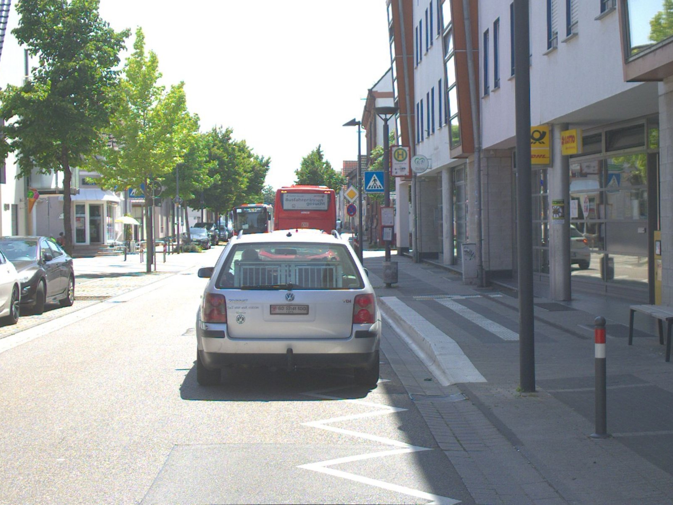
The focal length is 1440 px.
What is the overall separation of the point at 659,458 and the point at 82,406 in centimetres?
520

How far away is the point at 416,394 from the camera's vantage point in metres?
13.2

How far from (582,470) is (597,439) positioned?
131cm

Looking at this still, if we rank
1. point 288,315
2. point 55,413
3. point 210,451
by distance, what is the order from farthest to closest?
point 288,315
point 55,413
point 210,451

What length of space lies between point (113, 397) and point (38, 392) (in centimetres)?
105

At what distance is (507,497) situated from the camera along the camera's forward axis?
8391 mm

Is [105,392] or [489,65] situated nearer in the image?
[105,392]

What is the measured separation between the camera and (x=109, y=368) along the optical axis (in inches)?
618

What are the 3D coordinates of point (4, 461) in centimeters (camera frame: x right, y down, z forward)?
(-217, 136, 940)

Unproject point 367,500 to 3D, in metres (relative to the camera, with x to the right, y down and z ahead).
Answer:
(0.18, 1.40, 8.18)

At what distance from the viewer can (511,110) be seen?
30570mm

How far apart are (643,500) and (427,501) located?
3.95 feet

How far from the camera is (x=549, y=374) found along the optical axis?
14.2m

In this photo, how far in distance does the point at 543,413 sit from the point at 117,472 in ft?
13.7

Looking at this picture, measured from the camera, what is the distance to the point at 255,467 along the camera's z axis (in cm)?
912

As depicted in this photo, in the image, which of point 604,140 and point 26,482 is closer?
point 26,482

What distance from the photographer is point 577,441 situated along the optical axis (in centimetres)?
1028

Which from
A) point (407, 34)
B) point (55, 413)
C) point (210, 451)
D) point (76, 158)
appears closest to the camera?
point (210, 451)

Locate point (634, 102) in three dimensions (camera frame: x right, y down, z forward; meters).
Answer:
(4.15, -2.06, 20.12)

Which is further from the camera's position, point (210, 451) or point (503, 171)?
point (503, 171)

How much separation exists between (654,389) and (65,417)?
5.16 meters

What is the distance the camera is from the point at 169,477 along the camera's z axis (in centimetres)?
873

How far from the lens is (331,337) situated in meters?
12.6
